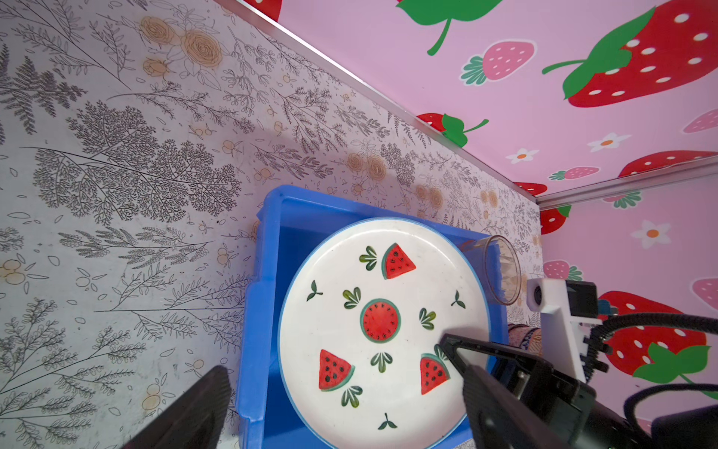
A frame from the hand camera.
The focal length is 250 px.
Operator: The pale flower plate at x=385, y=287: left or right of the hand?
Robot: Right
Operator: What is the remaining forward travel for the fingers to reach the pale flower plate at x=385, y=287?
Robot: 5.6in
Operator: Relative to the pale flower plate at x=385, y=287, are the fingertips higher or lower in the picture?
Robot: Lower
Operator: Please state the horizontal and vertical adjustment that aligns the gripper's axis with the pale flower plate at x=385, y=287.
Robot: Right by 1.6in, down by 2.7in
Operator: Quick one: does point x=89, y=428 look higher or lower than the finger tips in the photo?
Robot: Lower
